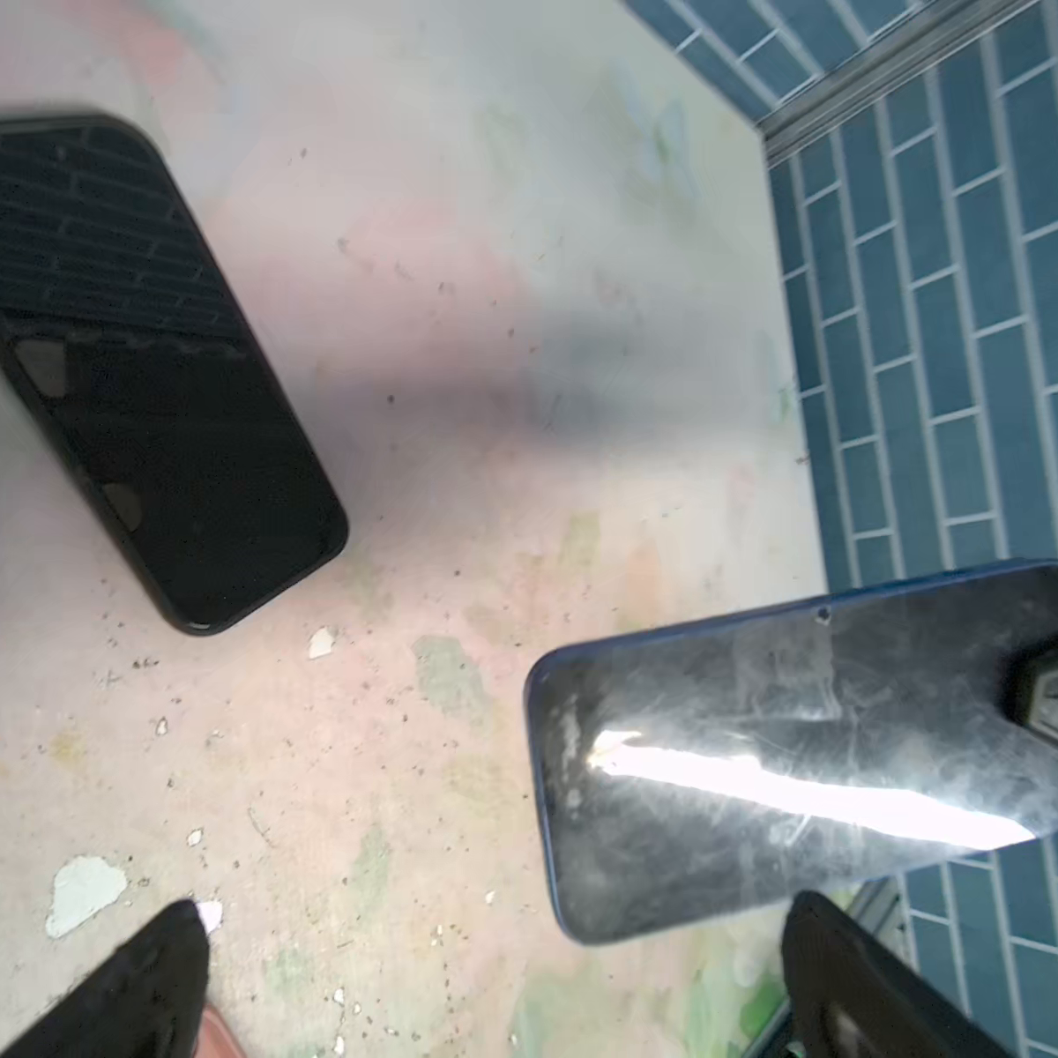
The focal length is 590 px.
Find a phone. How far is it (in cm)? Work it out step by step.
Pixel: (47, 211)
Edge pixels: (25, 403), (222, 278)
Size in pixels = √((222 − 25)² + (403 − 278)²) = 233 px
Actual size ≈ 7.6 cm
Depth = focal length × actual size / size in pixels = 590 × 7.6 / 233 = 19.2 cm
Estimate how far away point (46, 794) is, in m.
0.17
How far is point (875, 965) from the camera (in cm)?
7.3
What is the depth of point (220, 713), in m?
0.20
